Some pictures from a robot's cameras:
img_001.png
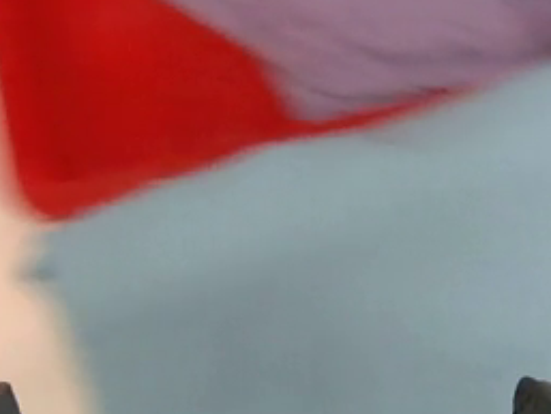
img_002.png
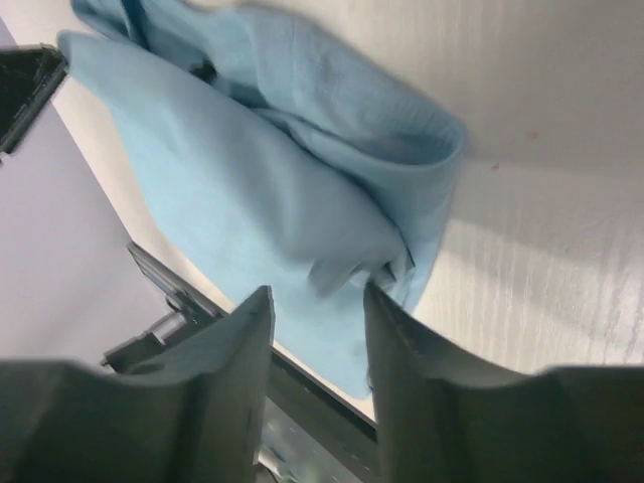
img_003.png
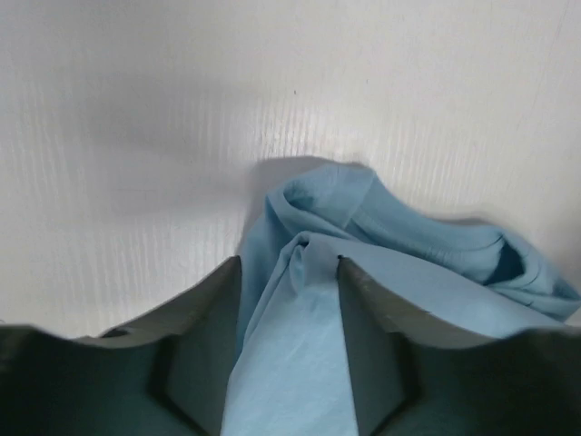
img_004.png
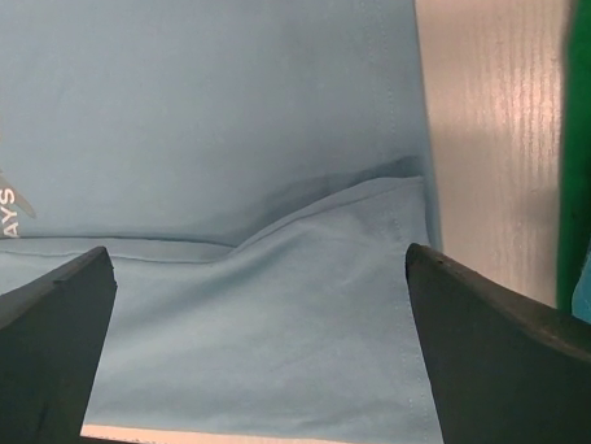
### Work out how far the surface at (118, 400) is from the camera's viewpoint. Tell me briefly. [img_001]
Roughly 35 cm.

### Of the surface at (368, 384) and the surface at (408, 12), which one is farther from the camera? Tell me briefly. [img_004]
The surface at (368, 384) sits farther back.

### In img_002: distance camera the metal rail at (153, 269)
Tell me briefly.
It's 72 cm away.

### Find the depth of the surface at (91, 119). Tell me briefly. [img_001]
Somewhere near 37 cm.

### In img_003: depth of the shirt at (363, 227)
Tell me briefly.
Somewhere near 20 cm.

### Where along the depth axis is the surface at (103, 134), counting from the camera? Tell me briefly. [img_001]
It's 37 cm away.

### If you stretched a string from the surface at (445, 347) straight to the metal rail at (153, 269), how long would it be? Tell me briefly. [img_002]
Looks like 72 cm.

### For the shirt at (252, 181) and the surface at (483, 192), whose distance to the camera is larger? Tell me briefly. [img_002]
I'd go with the shirt at (252, 181).

